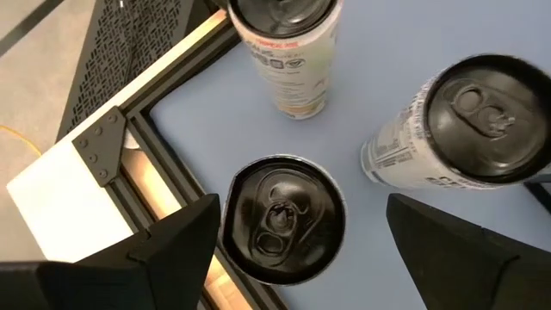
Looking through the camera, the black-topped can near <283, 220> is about eleven centimetres away.
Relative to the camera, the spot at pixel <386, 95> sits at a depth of twenty-six centimetres.
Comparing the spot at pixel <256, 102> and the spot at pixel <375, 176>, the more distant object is the spot at pixel <256, 102>.
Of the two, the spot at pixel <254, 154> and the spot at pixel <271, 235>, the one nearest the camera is the spot at pixel <271, 235>.
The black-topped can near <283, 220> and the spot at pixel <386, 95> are twenty centimetres apart.
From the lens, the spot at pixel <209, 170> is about twenty-seven centimetres away.
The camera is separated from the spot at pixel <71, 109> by fifty-eight centimetres.
